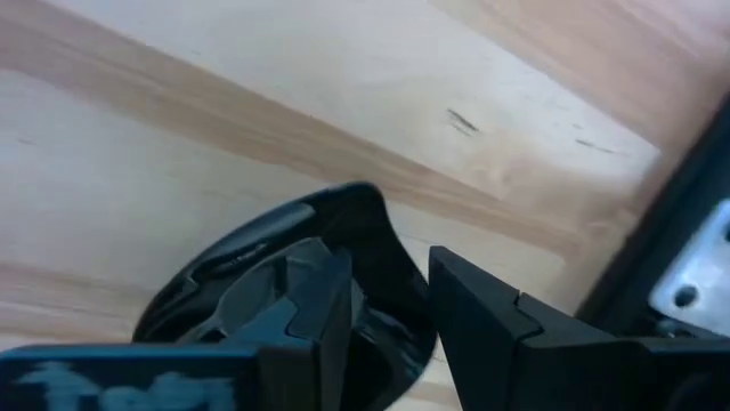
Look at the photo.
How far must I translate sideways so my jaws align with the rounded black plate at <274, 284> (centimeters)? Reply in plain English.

The sideways correction needed to align the end effector with the rounded black plate at <274, 284> is 3.7 centimeters to the left.

